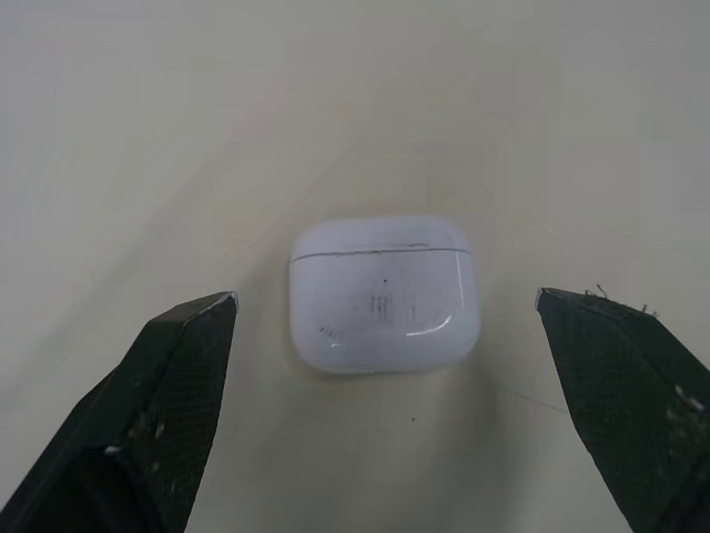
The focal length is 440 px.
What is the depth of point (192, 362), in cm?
7.3
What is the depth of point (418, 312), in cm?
10.3
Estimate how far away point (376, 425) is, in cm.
11.3
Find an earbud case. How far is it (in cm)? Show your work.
Pixel: (384, 291)
Endpoints: (289, 299), (477, 290)
Size in the image = sqrt((477 - 289)^2 + (299 - 290)^2) = 188 px
Physical size: about 4.7 cm
Distance from the camera = focal length * physical size / size in the image = 440 * 4.7 / 188 = 11.0 cm
